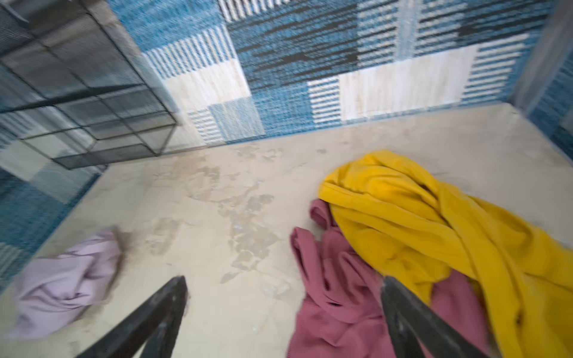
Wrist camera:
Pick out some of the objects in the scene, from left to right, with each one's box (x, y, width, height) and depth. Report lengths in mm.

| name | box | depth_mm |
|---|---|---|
| mauve cloth | [7, 230, 114, 109] | 350 |
| mauve cloth | [287, 199, 201, 159] | 226 |
| yellow cloth | [319, 151, 254, 207] | 218 |

